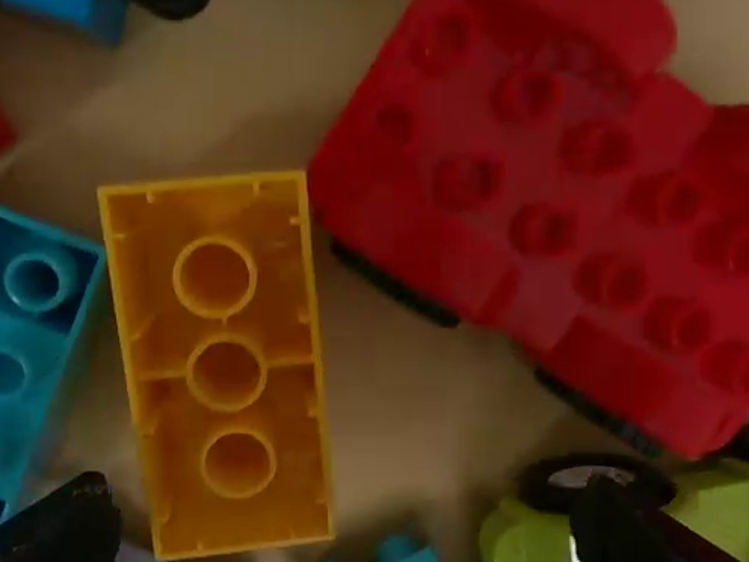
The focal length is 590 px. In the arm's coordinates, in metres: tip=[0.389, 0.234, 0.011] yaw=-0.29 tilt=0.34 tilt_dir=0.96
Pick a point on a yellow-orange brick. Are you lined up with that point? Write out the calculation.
Yellow-orange brick: at (225, 364)
Spot straight below the gripper: (338, 485)
Error right in the image ~ -0.020 m
Error up in the image ~ 0.020 m
Image right, in the arm's axes = (cos(yaw), sin(yaw)) = (cos(-0.29), sin(-0.29)) = (0.958, -0.286)
Image up, in the arm's axes = (-sin(yaw), cos(yaw)) = (0.286, 0.958)
Move = error right * image right + error up * image up = -0.020 * (0.958, -0.286) + 0.020 * (0.286, 0.958) = (-0.013, 0.025) m
New position = tip + move = (0.389, 0.234) + (-0.013, 0.025) = (0.376, 0.259) m
Length of the move = sqrt((-0.013)**2 + 0.025**2) = 0.028 m
Lined up (within 0.02 m)? 0.028 >= 0.02, so no
